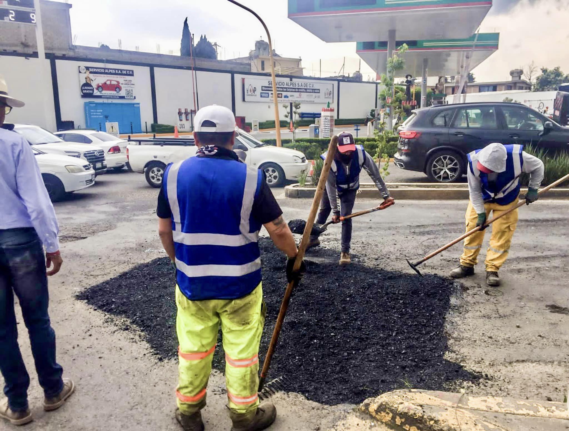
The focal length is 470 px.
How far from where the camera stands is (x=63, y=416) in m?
2.90

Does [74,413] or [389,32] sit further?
[389,32]

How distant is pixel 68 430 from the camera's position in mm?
2771

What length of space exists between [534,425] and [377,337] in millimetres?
1592

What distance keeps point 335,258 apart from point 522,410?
370 cm

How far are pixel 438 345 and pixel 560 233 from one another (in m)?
4.46

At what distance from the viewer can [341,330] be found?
155 inches

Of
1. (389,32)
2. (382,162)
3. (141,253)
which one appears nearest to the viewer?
(141,253)

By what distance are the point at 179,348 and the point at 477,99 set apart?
49.4 metres

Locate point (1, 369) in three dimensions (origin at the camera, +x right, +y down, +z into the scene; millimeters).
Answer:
(-1672, 909, 2766)

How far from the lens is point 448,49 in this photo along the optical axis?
2970 centimetres

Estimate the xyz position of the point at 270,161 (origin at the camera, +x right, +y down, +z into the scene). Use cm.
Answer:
(-35, -138, 1196)

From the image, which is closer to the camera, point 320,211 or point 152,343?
point 152,343

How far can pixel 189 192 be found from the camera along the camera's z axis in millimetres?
2436

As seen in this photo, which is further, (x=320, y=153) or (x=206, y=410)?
(x=320, y=153)

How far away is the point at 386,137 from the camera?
10.9m

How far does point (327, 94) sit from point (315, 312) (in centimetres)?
3588

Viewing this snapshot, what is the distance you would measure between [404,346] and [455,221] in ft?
15.4

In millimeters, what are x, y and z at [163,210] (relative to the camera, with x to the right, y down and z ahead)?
(-674, -27, 2602)

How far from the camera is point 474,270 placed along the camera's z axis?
5.50 meters

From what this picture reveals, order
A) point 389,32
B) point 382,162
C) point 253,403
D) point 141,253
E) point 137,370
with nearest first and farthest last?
point 253,403
point 137,370
point 141,253
point 382,162
point 389,32

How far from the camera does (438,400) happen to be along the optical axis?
8.36ft

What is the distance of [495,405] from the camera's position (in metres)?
2.50
